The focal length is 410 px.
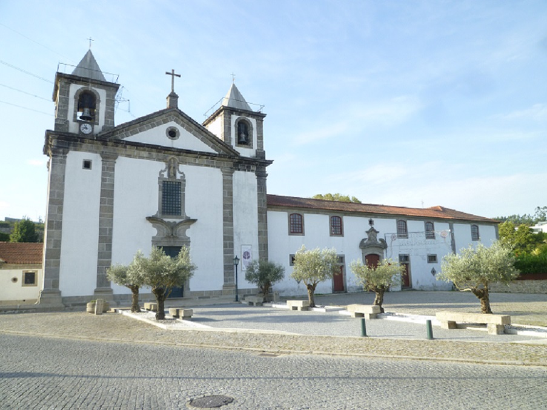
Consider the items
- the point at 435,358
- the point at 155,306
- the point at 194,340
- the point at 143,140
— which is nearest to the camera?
the point at 435,358

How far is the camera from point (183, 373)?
7.08 meters

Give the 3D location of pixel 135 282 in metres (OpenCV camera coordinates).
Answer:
(-4.93, 2.77, 14.60)

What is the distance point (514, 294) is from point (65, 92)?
2832 cm

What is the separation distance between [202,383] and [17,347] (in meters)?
6.05

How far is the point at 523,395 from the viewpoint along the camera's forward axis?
5.68 meters

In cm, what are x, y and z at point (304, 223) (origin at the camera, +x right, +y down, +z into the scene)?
(202, 119, 2673)

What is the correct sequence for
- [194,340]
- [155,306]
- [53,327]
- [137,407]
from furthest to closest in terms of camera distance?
[155,306]
[53,327]
[194,340]
[137,407]

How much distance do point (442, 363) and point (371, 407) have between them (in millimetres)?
3090

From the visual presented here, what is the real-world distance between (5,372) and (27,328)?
21.5ft

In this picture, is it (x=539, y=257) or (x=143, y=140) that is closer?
(x=143, y=140)

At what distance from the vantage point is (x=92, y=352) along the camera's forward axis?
30.2 ft

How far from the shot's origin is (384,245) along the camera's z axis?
29.7 meters

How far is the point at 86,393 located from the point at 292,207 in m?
20.8

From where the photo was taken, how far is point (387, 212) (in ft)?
98.8

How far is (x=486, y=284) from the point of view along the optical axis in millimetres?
13580

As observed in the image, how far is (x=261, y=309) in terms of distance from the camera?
17625 millimetres

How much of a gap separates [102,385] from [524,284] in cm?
2871

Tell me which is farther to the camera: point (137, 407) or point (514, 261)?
point (514, 261)

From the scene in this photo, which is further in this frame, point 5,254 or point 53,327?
point 5,254

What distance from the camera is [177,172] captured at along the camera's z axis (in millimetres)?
22270

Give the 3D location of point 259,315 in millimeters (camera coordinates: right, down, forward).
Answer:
(-529, 4190, 15539)

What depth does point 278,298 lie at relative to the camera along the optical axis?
22499 millimetres
